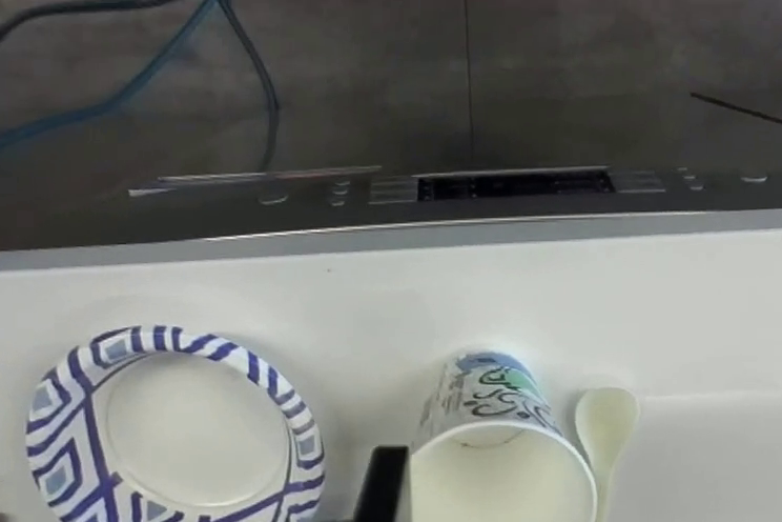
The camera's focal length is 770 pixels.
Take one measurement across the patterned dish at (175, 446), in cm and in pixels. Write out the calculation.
True span ~ 15.0 cm
Edges: (26, 446), (322, 446)
Apparent span = 322 - 26 = 296 px
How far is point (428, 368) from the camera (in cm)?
42.5
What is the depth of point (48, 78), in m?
1.174
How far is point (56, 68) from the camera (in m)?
1.169
